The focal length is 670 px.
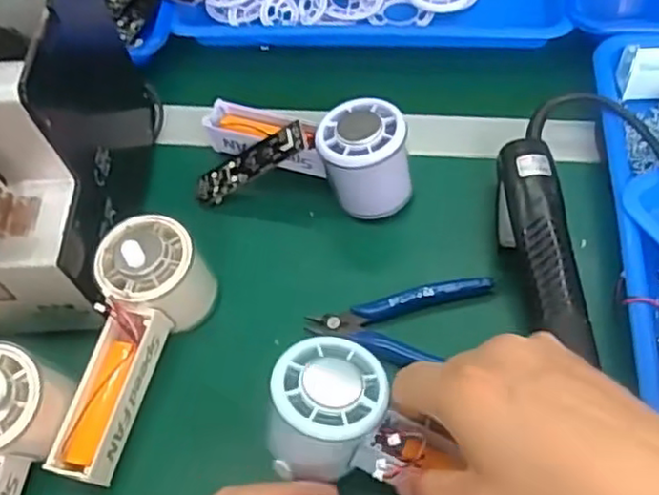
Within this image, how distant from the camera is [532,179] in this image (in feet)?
1.415

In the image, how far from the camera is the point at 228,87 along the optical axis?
60.3 cm

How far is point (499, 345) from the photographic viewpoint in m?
0.286

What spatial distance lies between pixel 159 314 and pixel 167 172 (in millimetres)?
148

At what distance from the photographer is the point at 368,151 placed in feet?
1.397

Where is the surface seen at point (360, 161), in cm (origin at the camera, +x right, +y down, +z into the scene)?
(2.1, -5.3, 42.7)

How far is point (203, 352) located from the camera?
43.3 centimetres

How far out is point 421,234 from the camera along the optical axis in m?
0.470

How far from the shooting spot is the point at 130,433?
39.7cm

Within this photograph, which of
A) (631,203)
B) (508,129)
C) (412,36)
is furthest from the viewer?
(412,36)

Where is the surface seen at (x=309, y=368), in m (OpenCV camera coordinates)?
(-0.009, 0.060, 0.332)

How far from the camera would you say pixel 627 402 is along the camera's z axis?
0.856 feet

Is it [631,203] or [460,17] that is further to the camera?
[460,17]

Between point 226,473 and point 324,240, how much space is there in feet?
0.547

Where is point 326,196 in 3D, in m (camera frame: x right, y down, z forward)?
(0.000, -0.034, 0.476)

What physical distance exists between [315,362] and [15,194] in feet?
0.657

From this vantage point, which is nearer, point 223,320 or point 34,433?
point 34,433

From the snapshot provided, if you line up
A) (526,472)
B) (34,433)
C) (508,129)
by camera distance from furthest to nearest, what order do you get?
(508,129)
(34,433)
(526,472)

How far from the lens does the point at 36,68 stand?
1.240 feet

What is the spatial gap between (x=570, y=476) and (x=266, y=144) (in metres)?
0.309

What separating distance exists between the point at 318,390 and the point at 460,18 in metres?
0.393

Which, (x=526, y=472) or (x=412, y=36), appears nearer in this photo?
(x=526, y=472)

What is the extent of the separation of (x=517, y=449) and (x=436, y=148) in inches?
11.02
